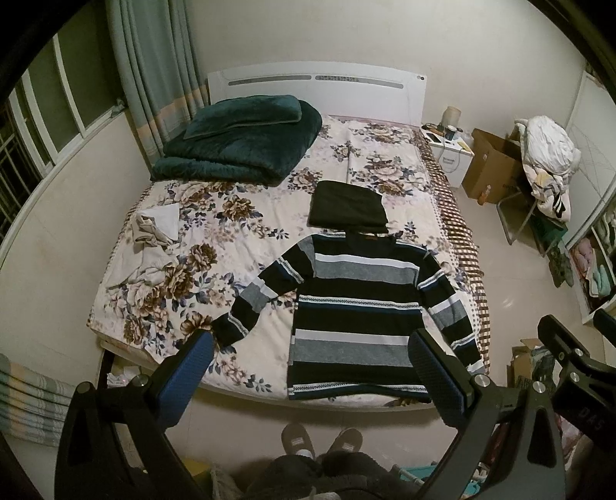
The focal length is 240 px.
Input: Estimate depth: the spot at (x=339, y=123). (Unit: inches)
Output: 55.4 inches.
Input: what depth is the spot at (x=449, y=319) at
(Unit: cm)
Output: 68.6 centimeters.
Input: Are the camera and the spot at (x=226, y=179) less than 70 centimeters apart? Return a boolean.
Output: False
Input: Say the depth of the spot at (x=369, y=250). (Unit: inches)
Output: 32.9 inches.
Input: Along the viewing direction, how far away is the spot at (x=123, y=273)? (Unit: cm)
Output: 73.6 centimeters.
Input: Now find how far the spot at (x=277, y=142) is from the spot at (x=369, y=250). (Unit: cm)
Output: 66.8 centimeters.
